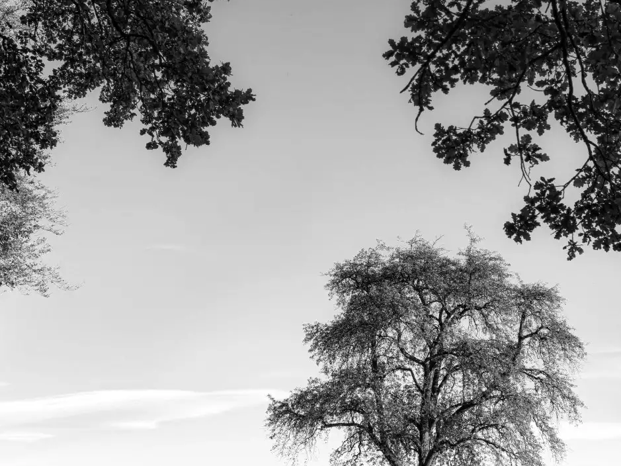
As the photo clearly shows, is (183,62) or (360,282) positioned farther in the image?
(360,282)

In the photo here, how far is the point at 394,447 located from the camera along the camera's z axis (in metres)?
30.3

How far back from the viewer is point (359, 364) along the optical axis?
30.0 m

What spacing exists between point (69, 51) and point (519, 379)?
24534 millimetres

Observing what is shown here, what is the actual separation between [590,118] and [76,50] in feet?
22.6

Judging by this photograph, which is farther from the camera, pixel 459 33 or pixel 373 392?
pixel 373 392

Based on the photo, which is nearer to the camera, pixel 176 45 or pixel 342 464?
pixel 176 45

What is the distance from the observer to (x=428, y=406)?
29025 millimetres

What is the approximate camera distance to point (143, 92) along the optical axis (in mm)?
9724

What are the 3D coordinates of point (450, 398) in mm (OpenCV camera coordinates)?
(5380, 6413, 30189)

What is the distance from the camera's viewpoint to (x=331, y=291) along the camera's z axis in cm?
3152

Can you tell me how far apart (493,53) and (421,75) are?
0.83 m

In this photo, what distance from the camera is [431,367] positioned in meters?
30.1

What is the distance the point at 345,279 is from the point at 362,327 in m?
2.29

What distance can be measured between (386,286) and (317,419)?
19.1 ft

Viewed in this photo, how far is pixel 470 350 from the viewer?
28.9 meters

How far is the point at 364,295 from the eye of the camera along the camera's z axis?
30364 millimetres

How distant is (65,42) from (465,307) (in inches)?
910

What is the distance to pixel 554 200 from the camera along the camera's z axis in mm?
9039

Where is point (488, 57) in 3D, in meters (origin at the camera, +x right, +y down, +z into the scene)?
(1.92, -1.91, 8.33)

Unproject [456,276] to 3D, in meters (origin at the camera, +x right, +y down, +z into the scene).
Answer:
(5.75, 1.70, 30.63)
